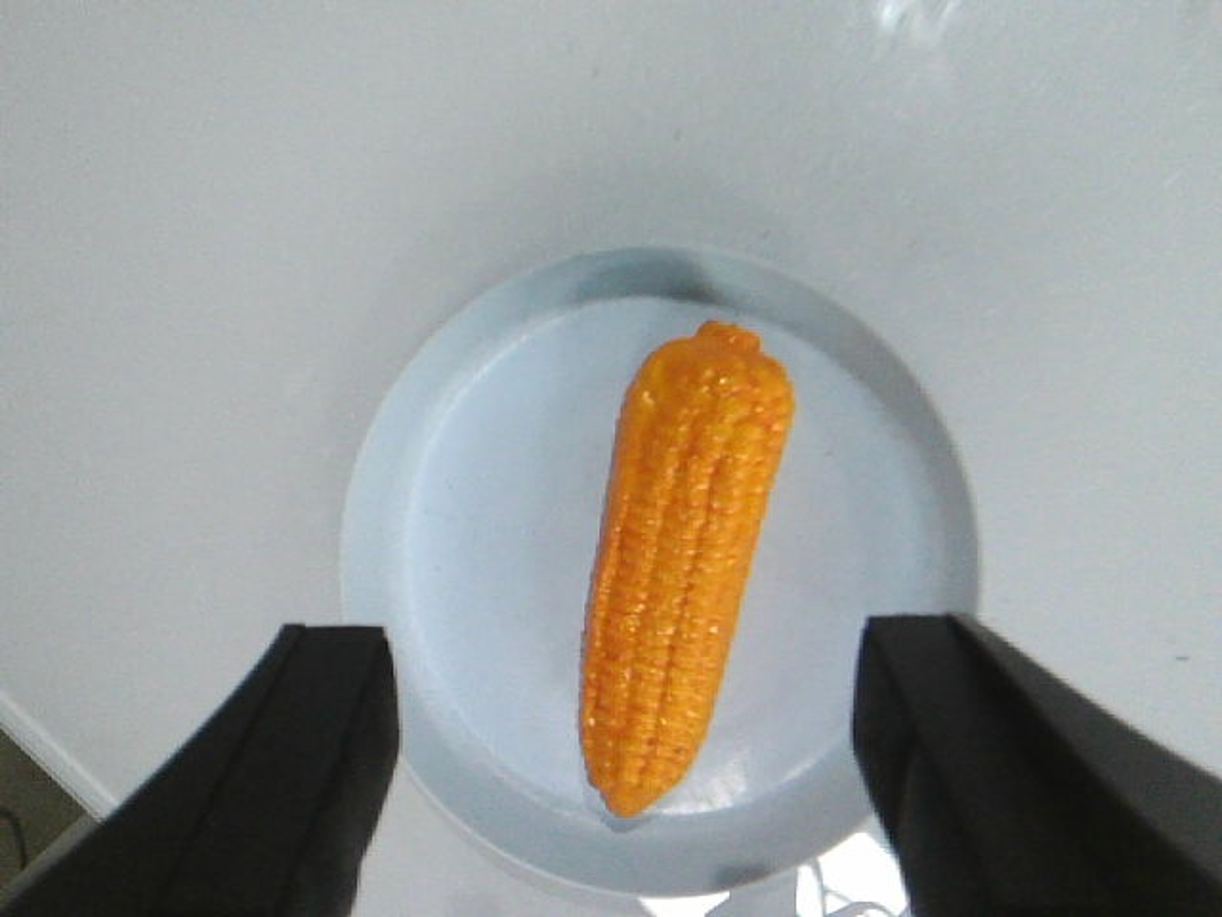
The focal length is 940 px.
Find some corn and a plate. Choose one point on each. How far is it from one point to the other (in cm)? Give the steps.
Corn: pixel (686, 554), depth ~ 24.2 cm
Plate: pixel (480, 518), depth ~ 29.8 cm
Offset in the image plane ~ 6.1 cm
Depth offset = 29.8 - 24.2 = 5.6 cm
Total distance = sqrt(offset in the image plane**2 + depth offset**2) = sqrt(6.1**2 + 5.6**2) = 8.3 cm
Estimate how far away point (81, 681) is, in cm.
32.5
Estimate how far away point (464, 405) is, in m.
0.30
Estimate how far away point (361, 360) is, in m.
0.31
